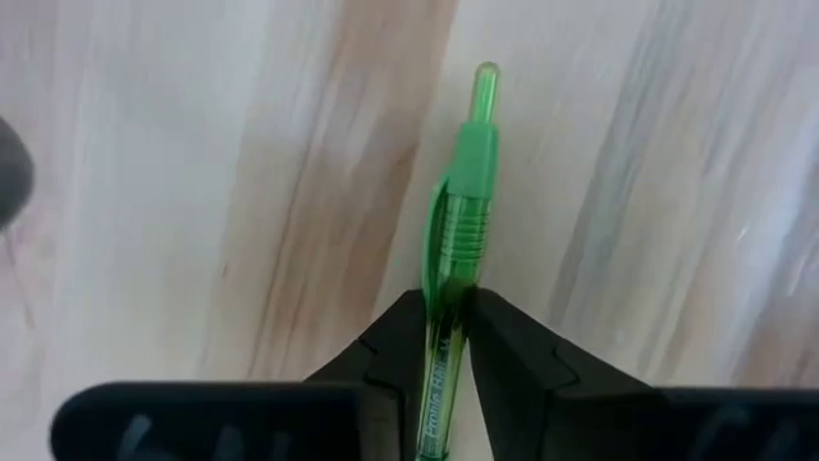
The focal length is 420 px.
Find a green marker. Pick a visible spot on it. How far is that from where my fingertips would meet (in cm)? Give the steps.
Where the fingertips would meet: at (450, 307), depth ≈ 11.0 cm
Green marker: at (465, 191), depth ≈ 9.1 cm
Ahead = object depth - fingertip depth = 9.1 - 11.0 = -1.9 cm
Right of the fingertips ≈ 0.1 cm
Down from the fingertips ≈ -2.9 cm
Total distance = sqrt(ahead^2 + right^2 + down^2) = sqrt((-1.9)^2 + 0.1^2 + (-2.9)^2) = 3.5 cm
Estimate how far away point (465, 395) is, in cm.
10.7
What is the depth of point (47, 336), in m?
0.111
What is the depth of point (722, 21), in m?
0.098
